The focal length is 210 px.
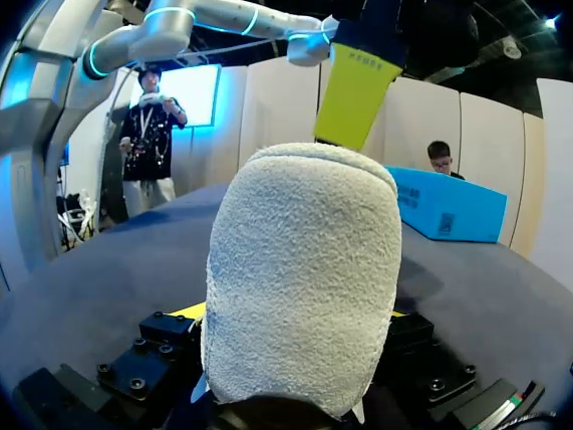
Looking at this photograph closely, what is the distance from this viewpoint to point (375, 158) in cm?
173.1

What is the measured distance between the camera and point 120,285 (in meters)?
0.159

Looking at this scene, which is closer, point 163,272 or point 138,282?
point 138,282

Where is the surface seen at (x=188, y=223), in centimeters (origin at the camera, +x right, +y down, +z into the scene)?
(-18.5, 1.4, 36.6)

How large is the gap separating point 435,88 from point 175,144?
257.4cm

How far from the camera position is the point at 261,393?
0.044m

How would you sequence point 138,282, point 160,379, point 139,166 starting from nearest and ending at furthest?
point 160,379 < point 138,282 < point 139,166

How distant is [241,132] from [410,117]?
1.618m

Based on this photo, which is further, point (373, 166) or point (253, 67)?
point (253, 67)

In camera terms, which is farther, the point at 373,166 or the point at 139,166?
the point at 139,166

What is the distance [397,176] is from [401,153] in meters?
1.415

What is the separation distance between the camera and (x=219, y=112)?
1.800 metres

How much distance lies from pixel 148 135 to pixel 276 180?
1615 mm

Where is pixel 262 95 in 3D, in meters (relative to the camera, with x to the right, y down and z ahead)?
(-0.221, -1.098, 1.720)

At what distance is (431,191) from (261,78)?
6.166 ft

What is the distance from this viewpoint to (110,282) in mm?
159

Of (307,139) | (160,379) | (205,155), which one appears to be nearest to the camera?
(160,379)

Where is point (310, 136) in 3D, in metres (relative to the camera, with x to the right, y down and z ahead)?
(0.190, -0.629, 1.595)

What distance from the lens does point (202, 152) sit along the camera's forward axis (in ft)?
6.122

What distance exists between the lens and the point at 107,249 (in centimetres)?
22.3

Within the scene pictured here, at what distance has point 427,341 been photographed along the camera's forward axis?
5.8 centimetres

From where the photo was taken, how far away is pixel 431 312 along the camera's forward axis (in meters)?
0.159

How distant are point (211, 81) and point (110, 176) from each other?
5.744 feet
